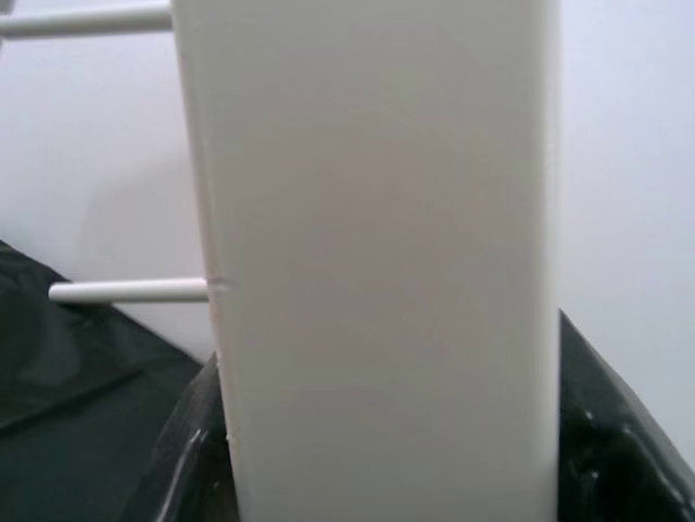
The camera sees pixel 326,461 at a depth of 0.061 m.
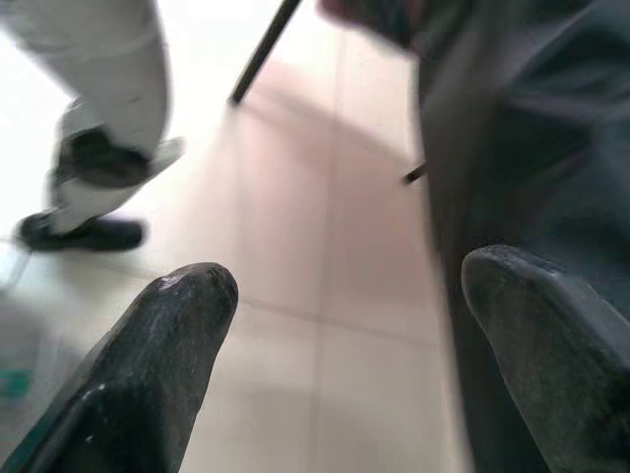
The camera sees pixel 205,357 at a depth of 0.088 m.
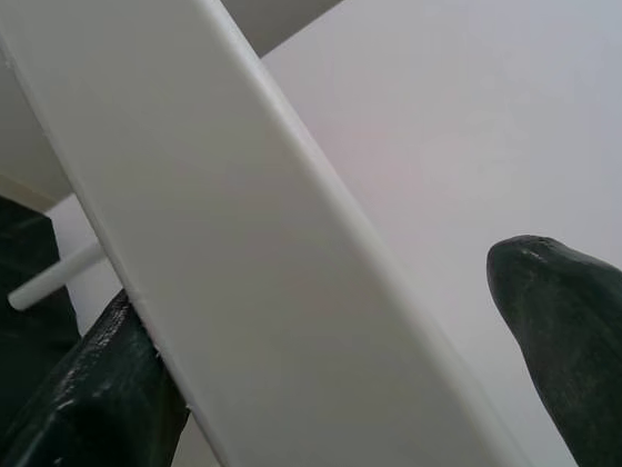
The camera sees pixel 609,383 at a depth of 0.062 m.
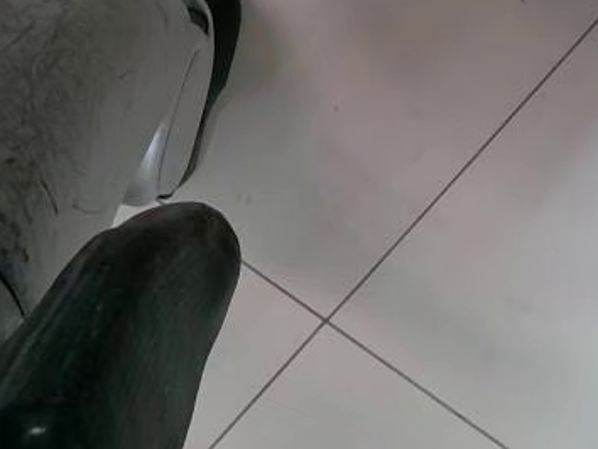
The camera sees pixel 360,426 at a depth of 0.716 m.
